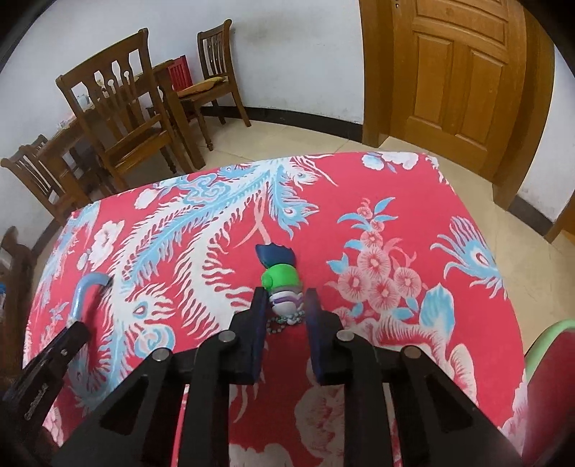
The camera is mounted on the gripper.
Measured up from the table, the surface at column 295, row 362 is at 0.0 inches.
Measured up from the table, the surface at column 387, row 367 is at 1.9 inches.
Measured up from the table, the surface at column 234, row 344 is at 1.9 inches.
